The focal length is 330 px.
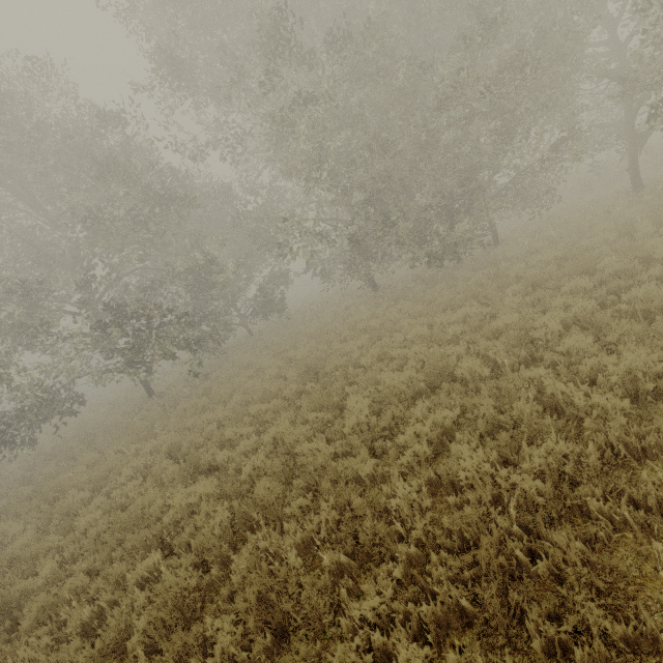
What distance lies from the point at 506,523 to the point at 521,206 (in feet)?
62.1

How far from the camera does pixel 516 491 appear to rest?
3691mm

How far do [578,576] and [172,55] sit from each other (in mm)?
17784

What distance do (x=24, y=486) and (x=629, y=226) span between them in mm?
24410

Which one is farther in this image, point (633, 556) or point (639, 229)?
point (639, 229)

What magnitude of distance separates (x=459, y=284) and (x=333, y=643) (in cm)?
1286

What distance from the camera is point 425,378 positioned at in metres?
7.09

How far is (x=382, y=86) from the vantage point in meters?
13.3

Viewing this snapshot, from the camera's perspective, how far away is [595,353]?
5.64 m

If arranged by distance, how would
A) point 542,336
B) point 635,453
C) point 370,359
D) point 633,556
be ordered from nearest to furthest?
point 633,556 < point 635,453 < point 542,336 < point 370,359

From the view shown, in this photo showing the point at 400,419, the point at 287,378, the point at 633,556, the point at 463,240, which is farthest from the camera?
the point at 463,240

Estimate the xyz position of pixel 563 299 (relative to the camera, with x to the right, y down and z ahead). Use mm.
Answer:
(5225, -713, 7480)

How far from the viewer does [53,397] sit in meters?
14.1

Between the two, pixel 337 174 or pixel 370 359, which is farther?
pixel 337 174

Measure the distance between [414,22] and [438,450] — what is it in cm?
1561

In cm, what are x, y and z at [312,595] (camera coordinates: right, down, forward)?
(-20, 275, 346)

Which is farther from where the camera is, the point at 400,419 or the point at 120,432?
the point at 120,432

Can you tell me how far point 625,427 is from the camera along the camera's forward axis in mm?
3932

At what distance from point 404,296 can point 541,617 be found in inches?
566

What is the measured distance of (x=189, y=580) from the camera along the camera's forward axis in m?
4.47

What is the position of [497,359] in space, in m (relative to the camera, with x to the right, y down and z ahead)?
(3.37, 0.58, 6.71)

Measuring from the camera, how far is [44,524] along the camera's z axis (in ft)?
28.5

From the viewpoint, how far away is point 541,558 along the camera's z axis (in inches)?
129
